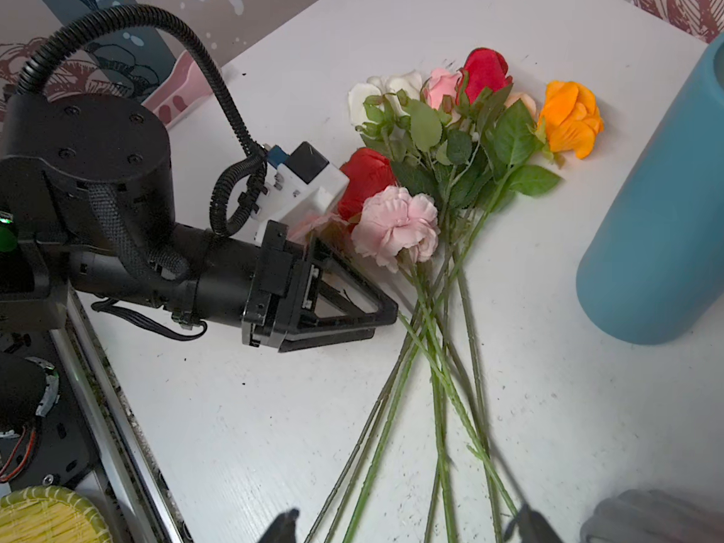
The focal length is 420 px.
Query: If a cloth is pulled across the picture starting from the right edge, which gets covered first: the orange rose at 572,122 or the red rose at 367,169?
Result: The orange rose.
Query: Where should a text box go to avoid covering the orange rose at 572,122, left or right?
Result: Left.
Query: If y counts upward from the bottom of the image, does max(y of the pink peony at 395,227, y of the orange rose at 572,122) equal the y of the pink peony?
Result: No.
